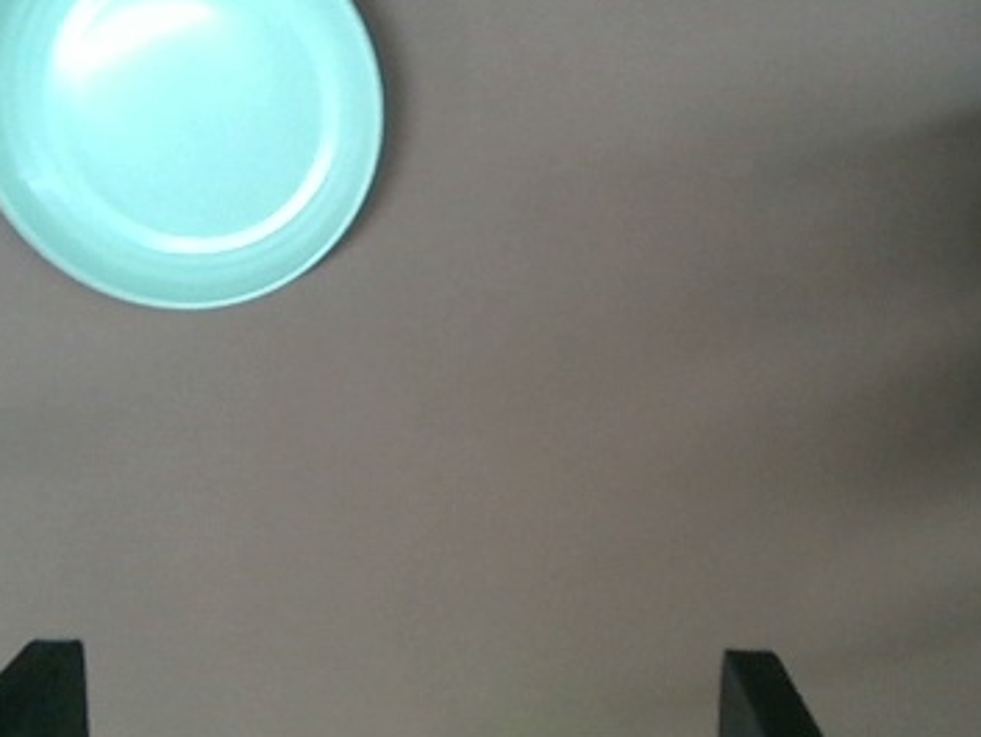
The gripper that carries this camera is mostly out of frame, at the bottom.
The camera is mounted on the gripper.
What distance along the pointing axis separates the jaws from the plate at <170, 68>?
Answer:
About 37.8 cm.
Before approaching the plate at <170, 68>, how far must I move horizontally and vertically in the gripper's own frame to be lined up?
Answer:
It's 13.9 cm left and 14.6 cm up.
